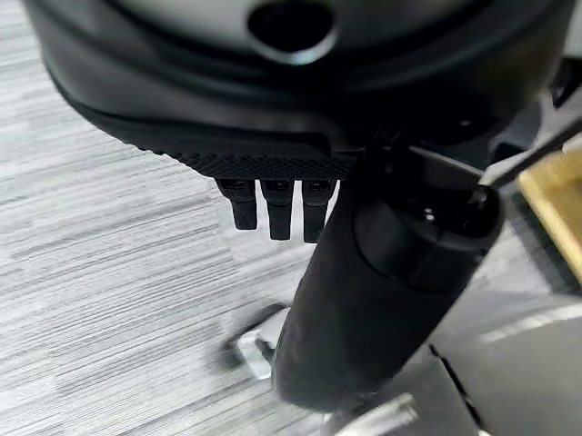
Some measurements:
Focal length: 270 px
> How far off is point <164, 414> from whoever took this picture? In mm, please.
501mm.
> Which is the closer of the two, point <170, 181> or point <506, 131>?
Point <506, 131>.
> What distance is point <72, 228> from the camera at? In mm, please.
573mm.
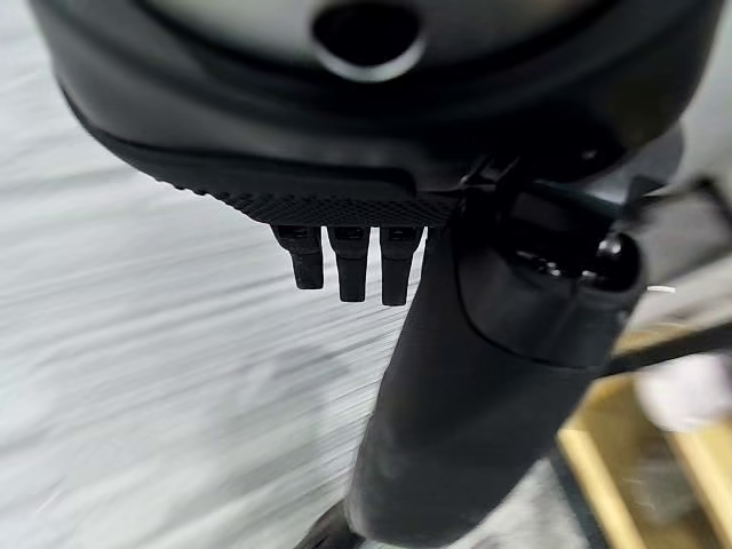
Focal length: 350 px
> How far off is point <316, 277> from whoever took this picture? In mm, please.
195mm.
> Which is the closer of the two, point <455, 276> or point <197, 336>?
Point <455, 276>.
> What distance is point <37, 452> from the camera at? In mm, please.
441mm.
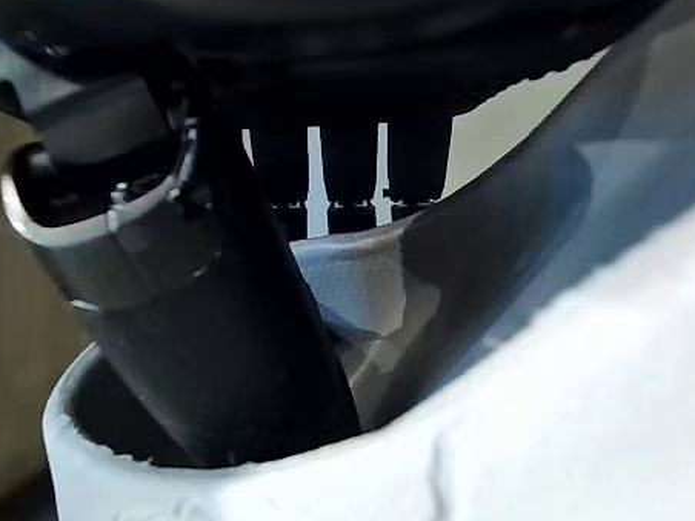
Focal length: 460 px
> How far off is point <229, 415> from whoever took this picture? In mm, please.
71mm.
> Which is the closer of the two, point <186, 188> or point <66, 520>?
Point <186, 188>.
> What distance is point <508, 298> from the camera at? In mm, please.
78mm.
